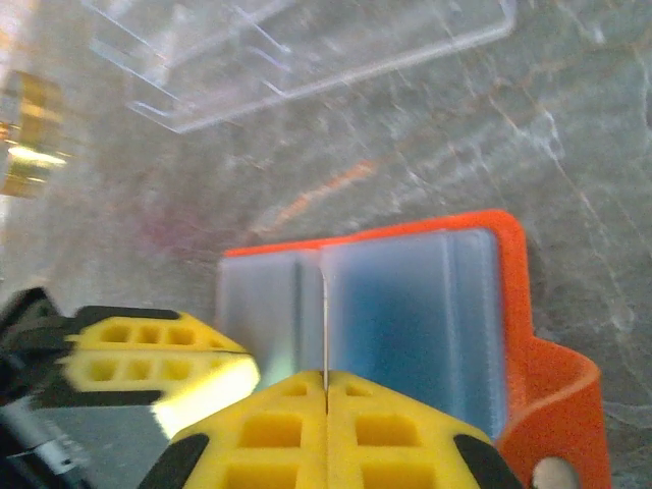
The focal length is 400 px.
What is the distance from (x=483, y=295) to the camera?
108 millimetres

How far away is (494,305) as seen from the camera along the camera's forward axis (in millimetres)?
107

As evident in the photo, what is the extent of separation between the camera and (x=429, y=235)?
118 millimetres

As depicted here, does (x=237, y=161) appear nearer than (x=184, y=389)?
No

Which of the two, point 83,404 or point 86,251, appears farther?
point 86,251

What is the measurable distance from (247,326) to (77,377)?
0.067 m

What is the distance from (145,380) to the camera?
0.133 m

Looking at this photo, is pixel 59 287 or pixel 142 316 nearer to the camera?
pixel 142 316

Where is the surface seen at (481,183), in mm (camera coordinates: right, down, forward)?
(46, -18, 122)

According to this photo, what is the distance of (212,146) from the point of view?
0.720 feet

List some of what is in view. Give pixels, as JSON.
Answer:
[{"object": "clear compartment tray", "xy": [307, 61]}]

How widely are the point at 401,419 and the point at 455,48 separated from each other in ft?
0.385

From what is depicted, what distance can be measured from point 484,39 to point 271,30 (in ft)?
0.363

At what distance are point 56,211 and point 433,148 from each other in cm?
39.4

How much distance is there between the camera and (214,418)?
69mm

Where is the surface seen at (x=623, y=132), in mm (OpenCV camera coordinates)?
(74, -27, 100)

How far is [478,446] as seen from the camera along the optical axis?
60 millimetres

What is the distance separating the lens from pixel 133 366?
0.139 metres
